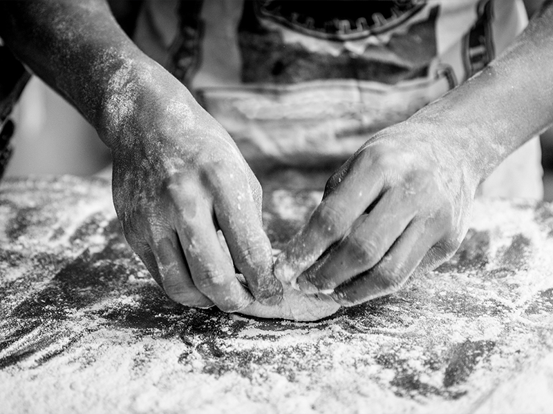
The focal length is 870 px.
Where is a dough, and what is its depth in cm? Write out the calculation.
Position in the image: (295, 307)
Endpoints: (240, 311), (339, 305)
Apparent size = sqrt((339 - 240)^2 + (311 - 305)^2) = 99 px
Actual size: about 6.0 cm
Distance = focal length * actual size / apparent size = 870 * 6.0 / 99 = 52.7 cm
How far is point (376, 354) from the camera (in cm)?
49.2
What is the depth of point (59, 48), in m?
0.604
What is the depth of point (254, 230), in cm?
48.7
